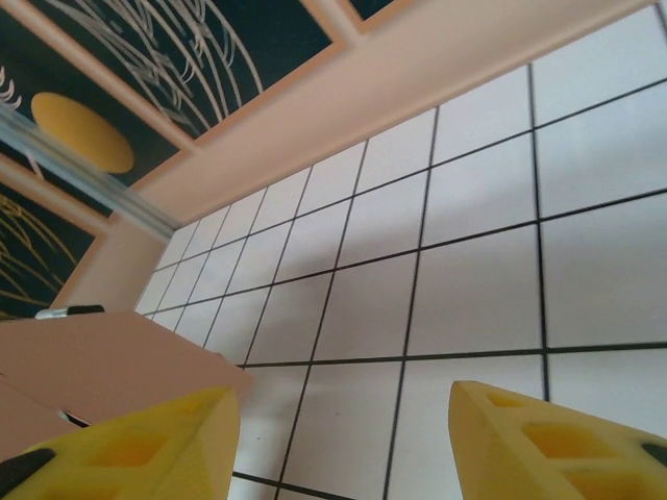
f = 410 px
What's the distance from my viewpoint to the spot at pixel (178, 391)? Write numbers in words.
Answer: Twenty-three centimetres.
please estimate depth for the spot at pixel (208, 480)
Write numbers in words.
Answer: Seven centimetres.
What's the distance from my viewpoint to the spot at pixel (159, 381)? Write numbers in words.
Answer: Twenty-three centimetres.
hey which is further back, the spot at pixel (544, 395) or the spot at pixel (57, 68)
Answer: The spot at pixel (57, 68).
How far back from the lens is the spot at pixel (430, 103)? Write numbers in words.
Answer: Forty-eight centimetres.
